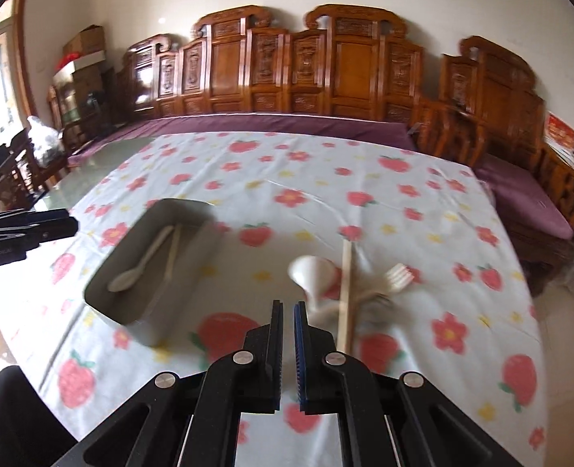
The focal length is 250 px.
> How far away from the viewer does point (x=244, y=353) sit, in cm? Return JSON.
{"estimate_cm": 7.9}
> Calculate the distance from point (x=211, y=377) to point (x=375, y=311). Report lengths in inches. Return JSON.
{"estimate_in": 9.4}
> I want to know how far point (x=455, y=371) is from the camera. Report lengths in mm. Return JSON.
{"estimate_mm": 200}
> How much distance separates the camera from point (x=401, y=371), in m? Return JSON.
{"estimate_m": 0.212}
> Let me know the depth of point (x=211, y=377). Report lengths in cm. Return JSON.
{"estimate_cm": 6.5}
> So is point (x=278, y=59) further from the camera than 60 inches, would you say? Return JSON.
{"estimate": false}
